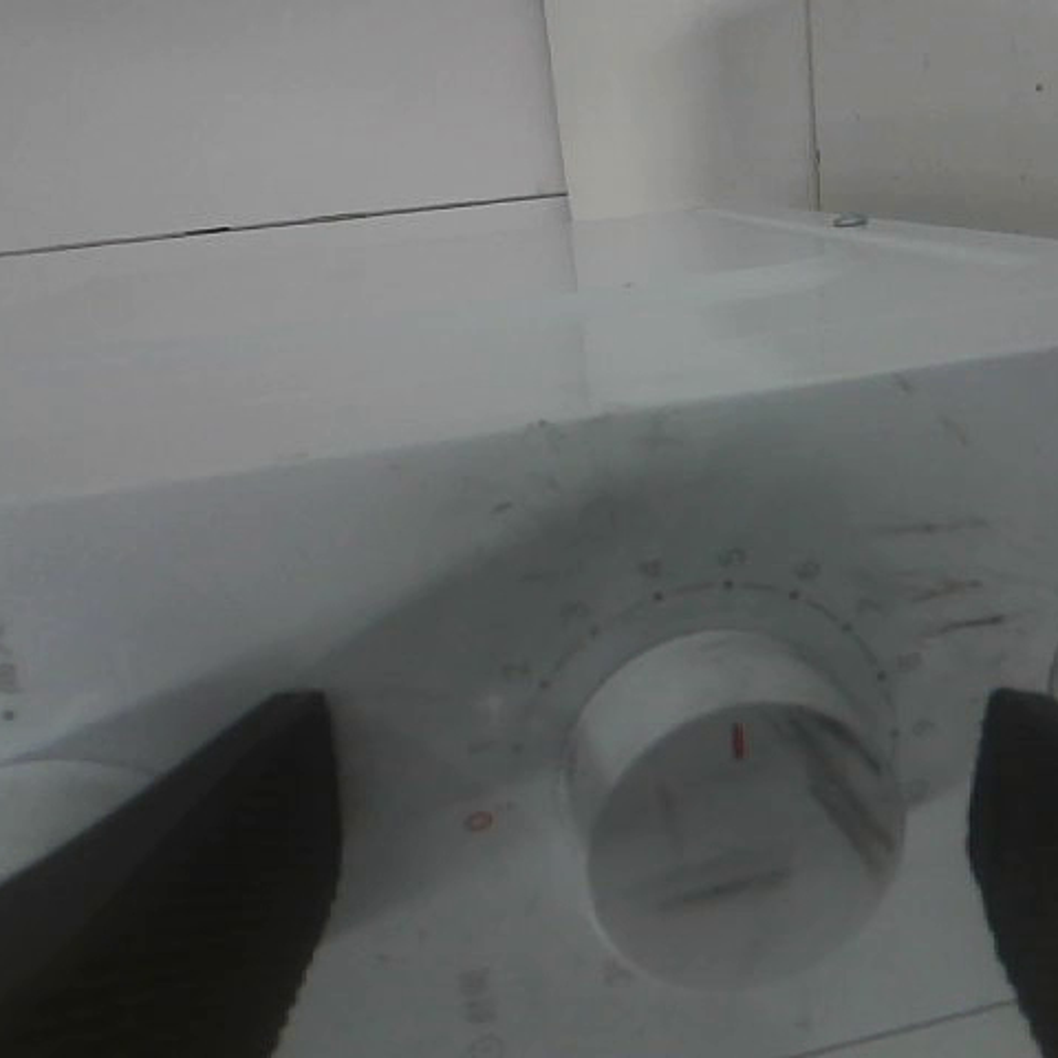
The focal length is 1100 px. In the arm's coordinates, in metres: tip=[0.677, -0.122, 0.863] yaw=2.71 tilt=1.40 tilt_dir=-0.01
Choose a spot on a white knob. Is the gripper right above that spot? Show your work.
White knob: at (737, 803)
Spot straight below the gripper: (649, 773)
Offset right in the picture ≈ 0.004 m
Offset up in the picture ≈ 0.000 m
Picture right, in the arm's axes = (cos(yaw), sin(yaw)) = (cos(2.71), sin(2.71)) = (-0.908, 0.418)
Picture up, in the arm's axes = (-sin(yaw), cos(yaw)) = (-0.418, -0.908)
Move = offset right × picture right + offset up × picture up = 0.004 × (-0.908, 0.418) + 0.000 × (-0.418, -0.908) = (-0.004, 0.002) m
Target = tip + move = (0.677, -0.122) + (-0.004, 0.002) = (0.673, -0.120) m
Distance to move = √((-0.004)² + 0.002²) = 0.004 m
Lined up (within 0.02 m)? 0.004 < 0.02, so yes
